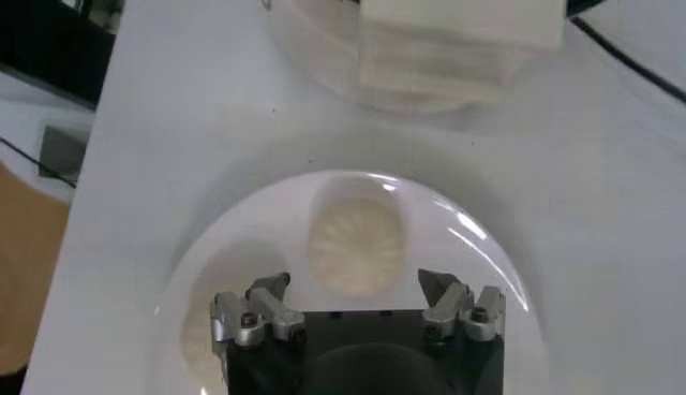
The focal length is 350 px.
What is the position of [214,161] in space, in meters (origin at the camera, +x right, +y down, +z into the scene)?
(-0.118, -0.038, 0.319)

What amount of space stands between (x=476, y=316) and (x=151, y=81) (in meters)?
0.337

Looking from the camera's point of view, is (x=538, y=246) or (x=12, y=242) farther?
(x=12, y=242)

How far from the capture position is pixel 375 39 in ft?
0.508

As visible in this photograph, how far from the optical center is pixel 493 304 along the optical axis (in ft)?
0.534

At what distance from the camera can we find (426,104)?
32.6cm

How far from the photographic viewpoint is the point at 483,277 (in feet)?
0.976

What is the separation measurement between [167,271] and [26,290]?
1.039 meters

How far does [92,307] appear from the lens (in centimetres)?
29.6

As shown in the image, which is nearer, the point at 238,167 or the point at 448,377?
the point at 448,377

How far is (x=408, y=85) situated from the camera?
0.200 m

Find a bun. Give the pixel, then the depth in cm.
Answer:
(356, 246), 30.4 cm

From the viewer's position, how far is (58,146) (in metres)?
0.846

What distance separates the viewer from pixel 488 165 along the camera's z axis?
1.084 ft

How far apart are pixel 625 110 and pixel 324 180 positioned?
0.307 metres

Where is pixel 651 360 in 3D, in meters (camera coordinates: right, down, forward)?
(0.272, 0.139, 0.311)

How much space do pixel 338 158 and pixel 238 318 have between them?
0.202m

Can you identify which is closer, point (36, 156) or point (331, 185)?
point (331, 185)
